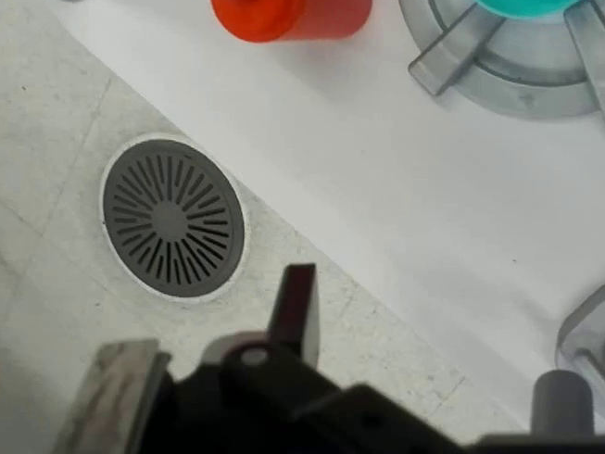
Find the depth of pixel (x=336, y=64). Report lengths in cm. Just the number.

34.6

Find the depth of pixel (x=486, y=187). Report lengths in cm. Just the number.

32.7

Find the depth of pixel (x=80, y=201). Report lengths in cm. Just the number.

130.5

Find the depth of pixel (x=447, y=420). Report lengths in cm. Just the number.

105.2

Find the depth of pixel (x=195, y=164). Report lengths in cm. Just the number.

114.4

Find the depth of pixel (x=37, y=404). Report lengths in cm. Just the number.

152.5

